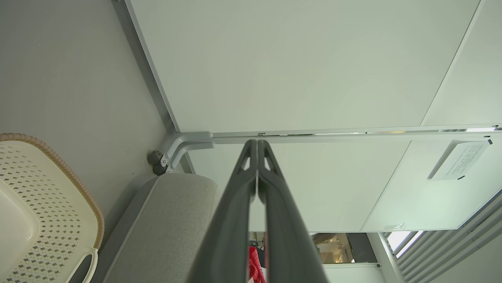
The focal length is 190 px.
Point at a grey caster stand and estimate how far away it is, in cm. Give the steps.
Position in the image: (164, 161)
Opposite edges: (151, 164), (210, 132)
Apparent size = sqrt((210 - 151)^2 + (164 - 132)^2) = 67 px
Actual size ≈ 29.5 cm
Depth = focal length * actual size / apparent size = 190 * 29.5 / 67 = 83.7 cm
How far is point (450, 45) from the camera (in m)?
0.645
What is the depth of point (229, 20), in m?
0.647
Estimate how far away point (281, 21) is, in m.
0.641
